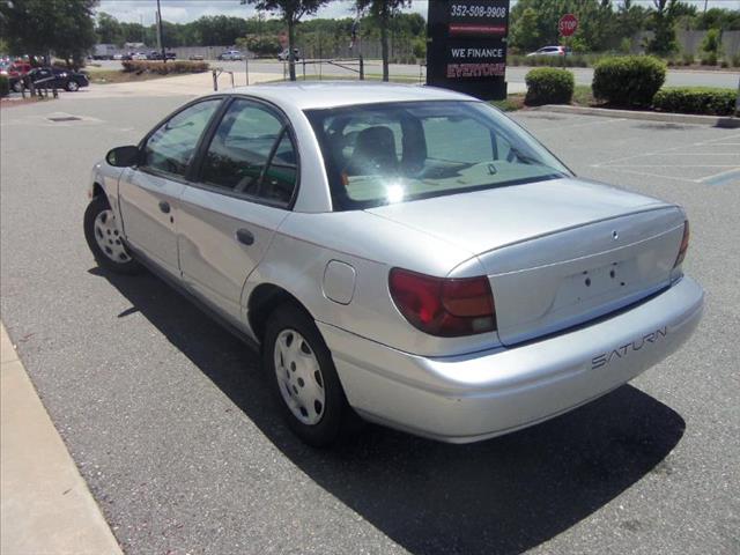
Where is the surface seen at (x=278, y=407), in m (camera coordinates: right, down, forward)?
(-0.46, 0.65, 3.31)

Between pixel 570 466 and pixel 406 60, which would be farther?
pixel 406 60

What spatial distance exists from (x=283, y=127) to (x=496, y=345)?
1556 mm

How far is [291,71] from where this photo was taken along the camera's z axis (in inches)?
1125

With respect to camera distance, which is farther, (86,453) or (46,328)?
(46,328)

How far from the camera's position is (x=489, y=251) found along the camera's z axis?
2.43 metres

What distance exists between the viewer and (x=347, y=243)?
8.75 ft

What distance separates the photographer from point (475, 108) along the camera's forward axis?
390 cm

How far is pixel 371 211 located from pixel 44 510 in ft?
6.38

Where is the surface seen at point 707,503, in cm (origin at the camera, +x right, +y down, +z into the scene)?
(136, 91, 269)

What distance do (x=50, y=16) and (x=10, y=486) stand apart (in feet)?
170

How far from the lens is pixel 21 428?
11.5 feet

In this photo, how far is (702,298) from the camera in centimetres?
316

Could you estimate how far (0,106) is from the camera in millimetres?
27141

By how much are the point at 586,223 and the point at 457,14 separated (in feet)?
51.9

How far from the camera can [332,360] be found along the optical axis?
110 inches

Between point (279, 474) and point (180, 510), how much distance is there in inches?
17.5

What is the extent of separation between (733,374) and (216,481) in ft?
9.30

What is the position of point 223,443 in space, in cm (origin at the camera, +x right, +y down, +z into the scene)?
(-71, 81, 323)

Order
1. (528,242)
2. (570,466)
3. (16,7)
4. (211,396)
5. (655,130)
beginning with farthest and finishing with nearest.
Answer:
(16,7)
(655,130)
(211,396)
(570,466)
(528,242)

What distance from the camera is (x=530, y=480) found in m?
2.88

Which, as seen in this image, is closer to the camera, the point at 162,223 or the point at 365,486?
the point at 365,486

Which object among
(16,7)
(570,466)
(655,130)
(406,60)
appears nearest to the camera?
(570,466)
